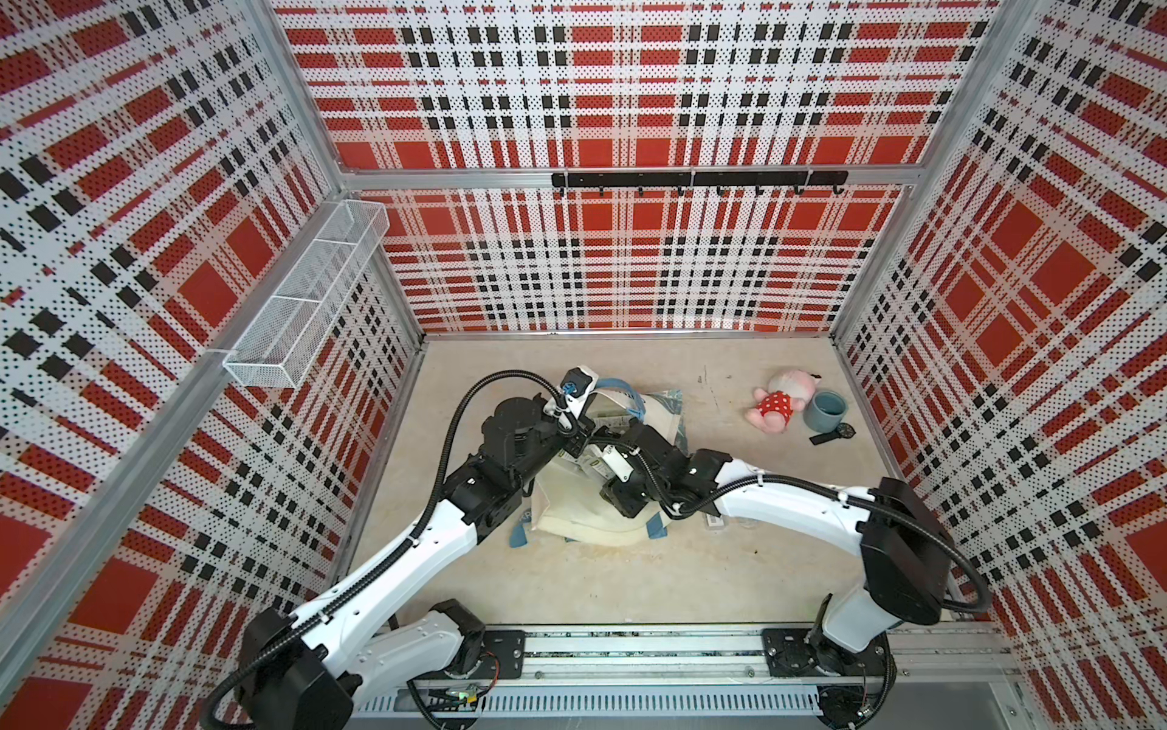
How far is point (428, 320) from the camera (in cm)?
123.5
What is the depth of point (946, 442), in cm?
88.7
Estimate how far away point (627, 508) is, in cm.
72.0
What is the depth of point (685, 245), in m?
1.080
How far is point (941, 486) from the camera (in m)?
0.903
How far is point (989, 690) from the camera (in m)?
0.719
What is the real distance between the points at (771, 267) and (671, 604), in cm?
81.8
